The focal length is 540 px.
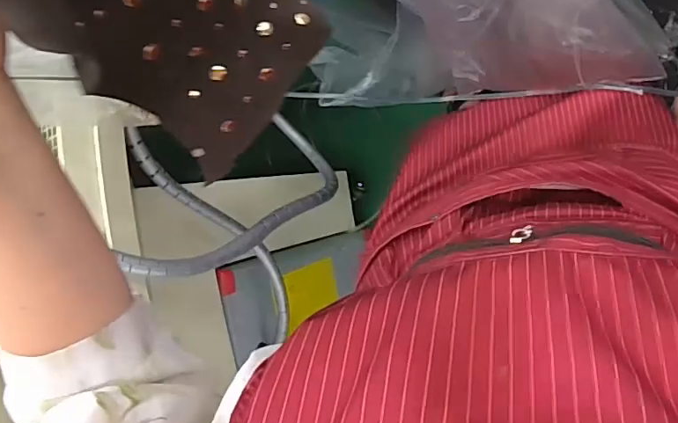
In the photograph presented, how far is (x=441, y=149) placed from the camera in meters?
0.628

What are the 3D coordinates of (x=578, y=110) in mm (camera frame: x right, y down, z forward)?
(268, -114, 559)

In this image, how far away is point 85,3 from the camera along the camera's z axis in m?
0.244

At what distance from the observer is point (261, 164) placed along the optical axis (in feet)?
4.450

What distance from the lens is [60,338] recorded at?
245mm

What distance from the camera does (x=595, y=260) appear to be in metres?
0.224

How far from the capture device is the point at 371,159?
1.210 meters

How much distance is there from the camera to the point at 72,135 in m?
0.541

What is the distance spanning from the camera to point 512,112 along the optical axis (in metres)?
0.614

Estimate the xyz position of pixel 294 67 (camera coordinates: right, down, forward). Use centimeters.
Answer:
(-3.5, -10.7, 39.4)

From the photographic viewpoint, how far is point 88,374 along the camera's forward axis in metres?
0.250
